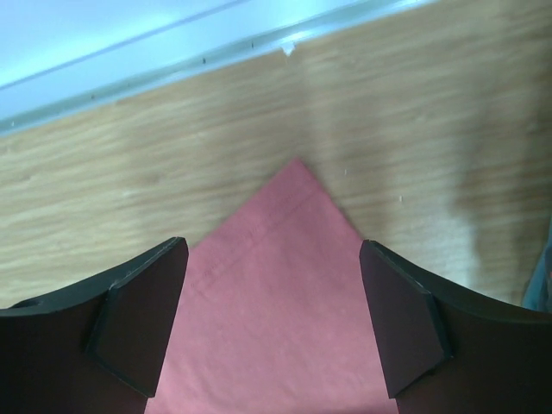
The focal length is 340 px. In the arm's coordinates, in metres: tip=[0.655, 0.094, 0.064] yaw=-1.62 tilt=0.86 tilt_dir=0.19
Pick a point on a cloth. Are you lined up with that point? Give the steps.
Cloth: at (272, 335)
Where the gripper would land if lowered straight down: (289, 236)
Offset right in the picture ~ -0.010 m
Offset up in the picture ~ -0.059 m
Picture right, in the arm's axes = (cos(yaw), sin(yaw)) = (cos(-1.62), sin(-1.62)) = (-0.049, -0.999)
Picture up, in the arm's axes = (-sin(yaw), cos(yaw)) = (0.999, -0.049)
Move = offset right * picture right + offset up * picture up = -0.010 * (-0.049, -0.999) + (-0.059) * (0.999, -0.049) = (-0.058, 0.013) m
New position = tip + move = (0.655, 0.094) + (-0.058, 0.013) = (0.597, 0.107) m
Length of the move = sqrt((-0.058)**2 + 0.013**2) = 0.059 m
Lined up (within 0.02 m)? 0.059 >= 0.02, so no
